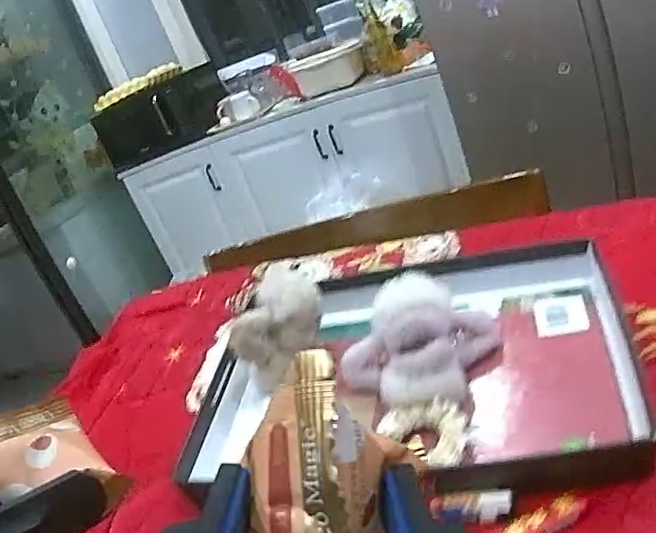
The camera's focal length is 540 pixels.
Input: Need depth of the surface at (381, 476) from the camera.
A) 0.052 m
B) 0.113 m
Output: B
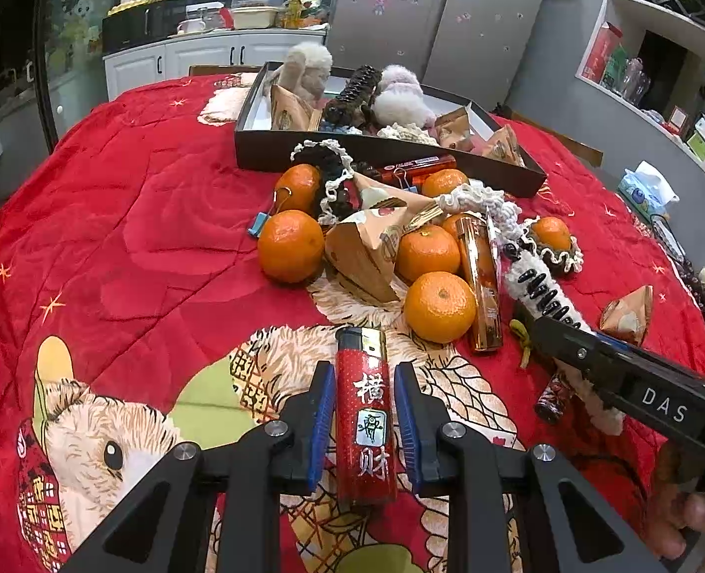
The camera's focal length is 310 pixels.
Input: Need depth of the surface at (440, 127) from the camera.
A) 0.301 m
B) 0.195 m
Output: A
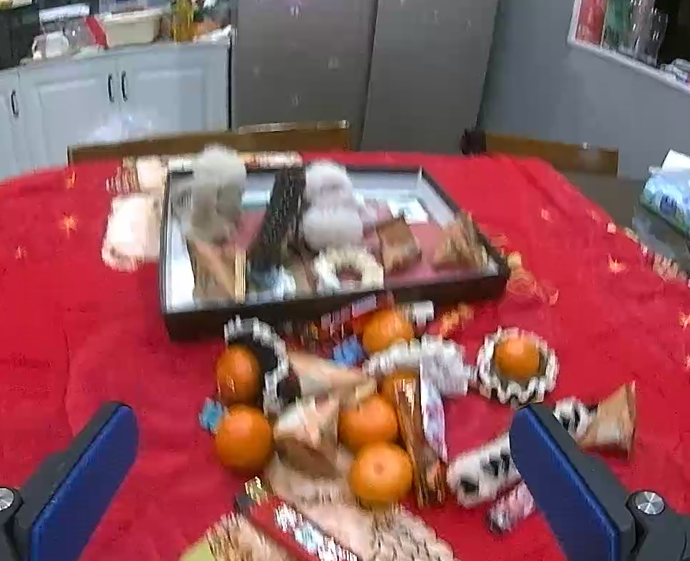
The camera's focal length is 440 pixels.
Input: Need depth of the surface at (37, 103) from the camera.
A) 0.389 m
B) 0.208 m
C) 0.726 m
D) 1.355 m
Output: D
